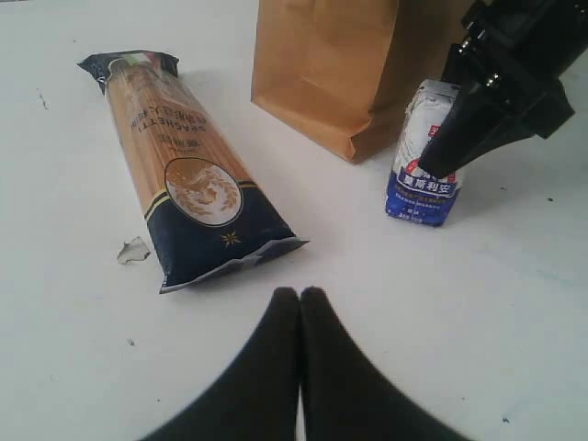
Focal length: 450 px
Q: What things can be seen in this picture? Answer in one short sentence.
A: There is a long dark blue and brown packet, a brown paper bag, a small blue and white carton, a black gripper and a white surface.
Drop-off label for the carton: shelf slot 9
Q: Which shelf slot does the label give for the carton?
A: Shelf slot 9
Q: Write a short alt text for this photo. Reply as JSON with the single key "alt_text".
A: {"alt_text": "A black gripper holding a small blue and white carton beside a brown paper bag and a long packet on a white surface"}
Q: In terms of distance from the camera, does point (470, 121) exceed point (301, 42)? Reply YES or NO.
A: NO
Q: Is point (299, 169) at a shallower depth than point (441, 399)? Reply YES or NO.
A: NO
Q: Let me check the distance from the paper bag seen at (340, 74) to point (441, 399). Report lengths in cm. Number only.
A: 25.2
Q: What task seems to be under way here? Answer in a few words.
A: Moving groceries by a paper bag
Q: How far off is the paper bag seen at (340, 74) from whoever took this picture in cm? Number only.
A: 37.8
